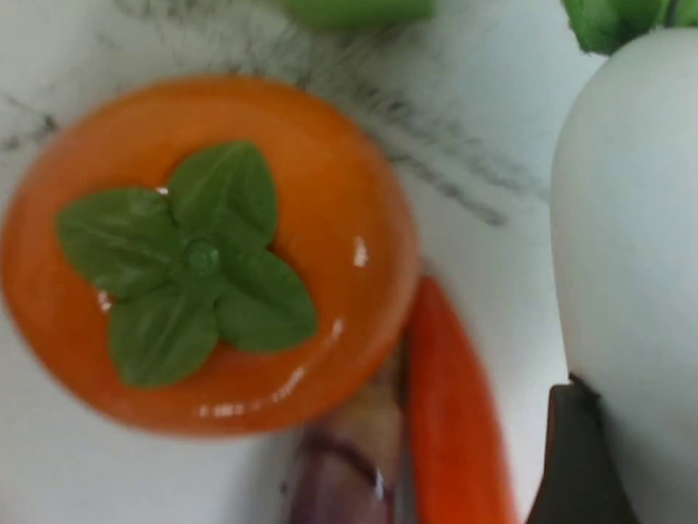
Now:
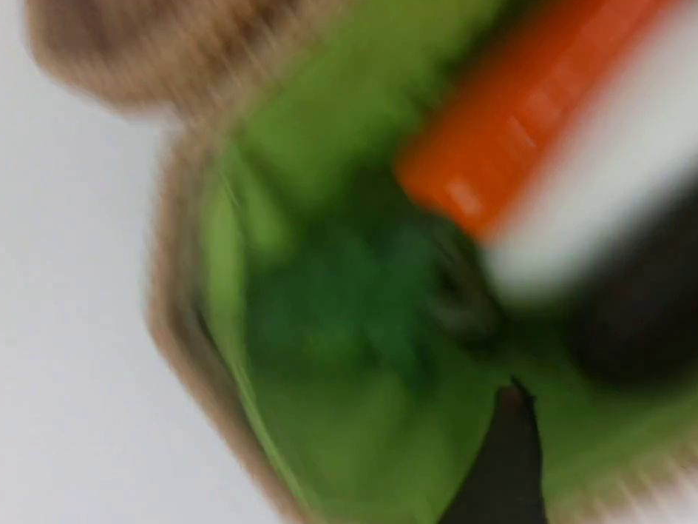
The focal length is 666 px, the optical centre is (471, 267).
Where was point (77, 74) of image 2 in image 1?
out of view
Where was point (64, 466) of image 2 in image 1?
out of view
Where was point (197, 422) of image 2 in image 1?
out of view
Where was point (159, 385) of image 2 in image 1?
out of view
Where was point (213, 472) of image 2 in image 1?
out of view
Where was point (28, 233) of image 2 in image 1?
out of view
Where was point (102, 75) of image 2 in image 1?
out of view
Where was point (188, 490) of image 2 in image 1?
out of view
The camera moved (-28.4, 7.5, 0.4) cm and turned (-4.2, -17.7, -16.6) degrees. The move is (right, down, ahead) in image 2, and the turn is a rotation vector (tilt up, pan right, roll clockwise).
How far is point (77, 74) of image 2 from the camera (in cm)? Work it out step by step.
Match in image 1: out of view, so can't triangulate
Depth by eye ≈ 24.9 cm
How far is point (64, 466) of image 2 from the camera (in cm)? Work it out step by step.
Match in image 1: out of view, so can't triangulate
Depth by eye ≈ 36.7 cm
